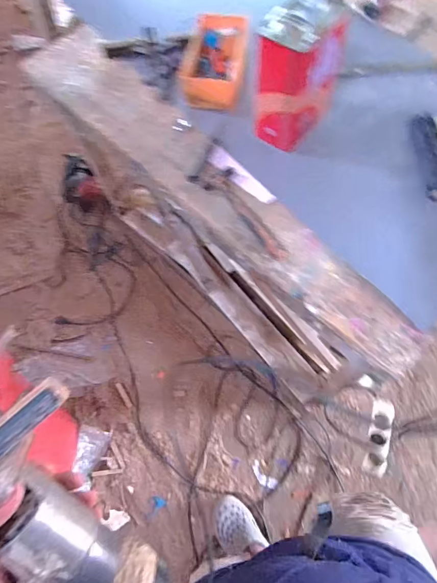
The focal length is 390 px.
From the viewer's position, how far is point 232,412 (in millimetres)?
1483

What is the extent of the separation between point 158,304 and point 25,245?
2.429ft

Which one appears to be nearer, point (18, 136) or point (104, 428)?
point (104, 428)

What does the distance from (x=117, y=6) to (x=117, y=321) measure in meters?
1.081

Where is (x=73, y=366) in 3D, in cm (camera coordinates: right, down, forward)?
(-57.6, 30.0, 156.5)

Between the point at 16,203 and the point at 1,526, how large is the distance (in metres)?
1.924

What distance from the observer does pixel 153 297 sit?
1.660 meters

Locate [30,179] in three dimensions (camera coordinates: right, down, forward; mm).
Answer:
(-965, -574, 2024)

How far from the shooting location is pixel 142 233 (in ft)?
5.667

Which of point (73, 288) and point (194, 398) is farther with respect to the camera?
point (73, 288)

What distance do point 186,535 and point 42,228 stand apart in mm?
1455

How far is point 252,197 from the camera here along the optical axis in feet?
2.778

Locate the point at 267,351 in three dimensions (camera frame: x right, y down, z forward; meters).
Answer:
(0.180, 0.221, 1.440)

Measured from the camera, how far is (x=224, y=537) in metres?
1.277

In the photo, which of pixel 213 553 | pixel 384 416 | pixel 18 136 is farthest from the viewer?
pixel 18 136

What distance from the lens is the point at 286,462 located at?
1408 millimetres

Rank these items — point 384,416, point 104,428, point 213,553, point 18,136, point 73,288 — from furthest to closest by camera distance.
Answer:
1. point 18,136
2. point 73,288
3. point 104,428
4. point 213,553
5. point 384,416

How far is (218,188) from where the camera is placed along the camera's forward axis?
2.789ft

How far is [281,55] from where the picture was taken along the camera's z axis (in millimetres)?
731

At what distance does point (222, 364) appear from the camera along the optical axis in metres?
1.546

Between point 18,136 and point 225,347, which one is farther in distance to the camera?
point 18,136

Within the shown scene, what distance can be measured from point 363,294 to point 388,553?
42.0cm

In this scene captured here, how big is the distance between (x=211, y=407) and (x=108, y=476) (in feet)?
1.429
